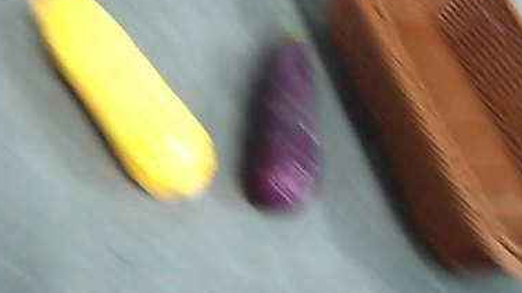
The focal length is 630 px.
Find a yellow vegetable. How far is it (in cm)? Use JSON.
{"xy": [160, 143], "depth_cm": 30.7}
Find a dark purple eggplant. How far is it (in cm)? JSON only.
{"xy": [283, 161], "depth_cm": 34.8}
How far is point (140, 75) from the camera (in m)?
0.325
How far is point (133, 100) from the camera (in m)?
0.315
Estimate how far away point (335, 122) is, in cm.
44.2
